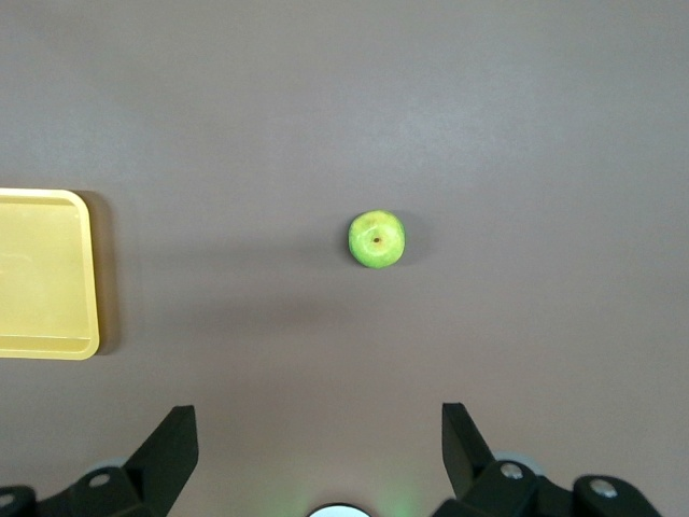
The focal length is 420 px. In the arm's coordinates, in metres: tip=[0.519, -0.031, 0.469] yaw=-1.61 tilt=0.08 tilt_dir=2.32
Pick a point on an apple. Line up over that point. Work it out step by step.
Apple: pixel (377, 240)
Spot straight below the gripper: (353, 251)
Gap right in the picture ≈ 0.031 m
Gap up in the picture ≈ 0.014 m
Picture right, in the arm's axes = (cos(yaw), sin(yaw)) = (cos(-1.61), sin(-1.61)) = (-0.039, -0.999)
Picture up, in the arm's axes = (-sin(yaw), cos(yaw)) = (0.999, -0.039)
Move = gap right * picture right + gap up * picture up = 0.031 * (-0.039, -0.999) + 0.014 * (0.999, -0.039) = (0.013, -0.032) m
Goal = tip + move = (0.519, -0.031) + (0.013, -0.032) = (0.532, -0.063) m
Length of the move = sqrt(0.013^2 + (-0.032)^2) = 0.035 m
Lined up before the move (within 0.02 m)? 0.035 >= 0.02, so no
